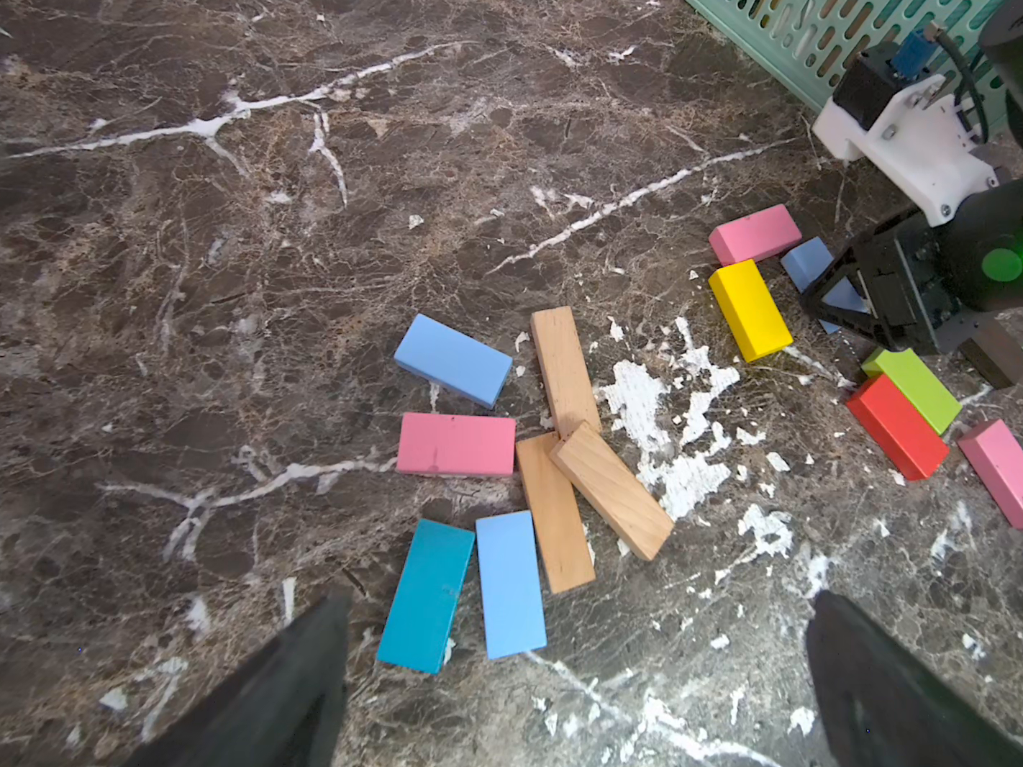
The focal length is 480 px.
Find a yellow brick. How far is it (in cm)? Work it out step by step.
Location: (737, 283)
Opposite edges: (729, 266), (770, 353)
Apparent size = √((770 - 729)² + (353 - 266)²) = 96 px
Physical size ≈ 6.1 cm
Depth = focal length × physical size / apparent size = 480 × 6.1 / 96 = 30.5 cm
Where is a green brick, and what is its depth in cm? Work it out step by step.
Location: (906, 370)
Opposite edges: (876, 351), (955, 417)
Apparent size = √((955 - 876)² + (417 - 351)²) = 103 px
Physical size ≈ 6.5 cm
Depth = focal length × physical size / apparent size = 480 × 6.5 / 103 = 30.3 cm
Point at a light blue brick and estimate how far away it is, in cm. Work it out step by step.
Location: (435, 352)
Opposite edges: (404, 337), (502, 383)
Apparent size = √((502 - 404)² + (383 - 337)²) = 108 px
Physical size ≈ 6.1 cm
Depth = focal length × physical size / apparent size = 480 × 6.1 / 108 = 27.1 cm
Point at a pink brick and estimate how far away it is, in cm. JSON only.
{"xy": [1021, 493], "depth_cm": 31.1}
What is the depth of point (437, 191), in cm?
32.3
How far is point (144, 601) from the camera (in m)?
0.225
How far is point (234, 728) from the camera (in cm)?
6.1
